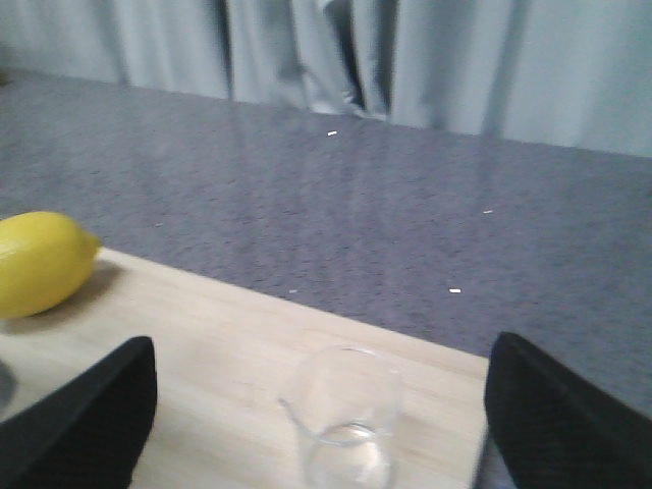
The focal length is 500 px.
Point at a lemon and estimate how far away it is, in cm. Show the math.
Position in the image: (48, 252)
Edge pixels: (49, 212), (49, 308)
Apparent size = 308 - 212 = 96 px
True size ≈ 6.3 cm
Distance from the camera = focal length · true size / apparent size = 500 · 6.3 / 96 = 32.8 cm
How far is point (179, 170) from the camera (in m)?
0.538
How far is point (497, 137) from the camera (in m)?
0.565
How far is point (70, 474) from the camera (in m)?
0.078
